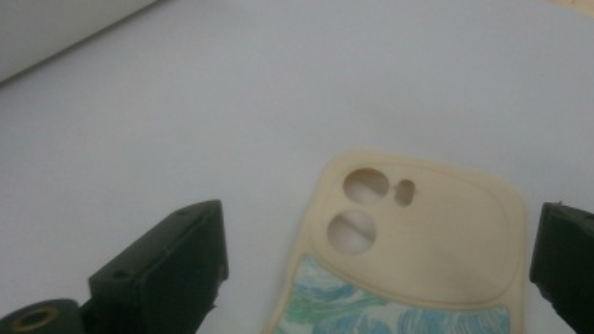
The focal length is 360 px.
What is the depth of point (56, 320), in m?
0.05
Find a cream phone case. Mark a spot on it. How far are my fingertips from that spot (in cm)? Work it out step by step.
Where the fingertips would meet: at (373, 213), depth ≈ 11.2 cm
Cream phone case: at (397, 318), depth ≈ 11.4 cm
Ahead = object depth - fingertip depth = 11.4 - 11.2 = 0.2 cm
Right of the fingertips ≈ 0.8 cm
Down from the fingertips ≈ 3.4 cm
Total distance = sqrt(ahead^2 + right^2 + down^2) = sqrt(0.2^2 + 0.8^2 + 3.4^2) = 3.5 cm
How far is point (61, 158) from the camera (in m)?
0.17
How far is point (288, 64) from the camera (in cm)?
19.8
